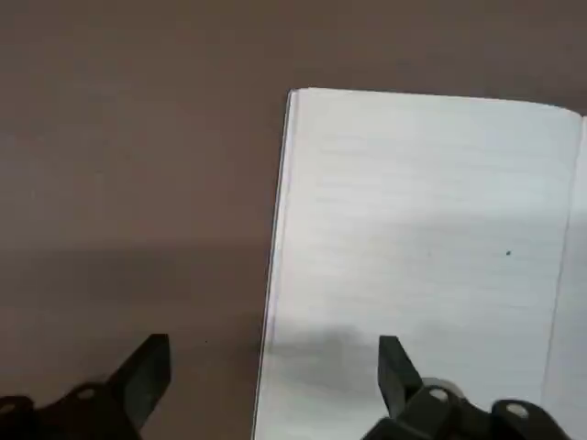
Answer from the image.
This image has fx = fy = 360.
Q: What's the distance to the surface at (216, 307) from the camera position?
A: 19.5 cm
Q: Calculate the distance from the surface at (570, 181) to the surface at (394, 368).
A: 13.5 cm
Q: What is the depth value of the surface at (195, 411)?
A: 19.8 cm
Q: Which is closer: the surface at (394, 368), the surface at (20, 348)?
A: The surface at (394, 368)
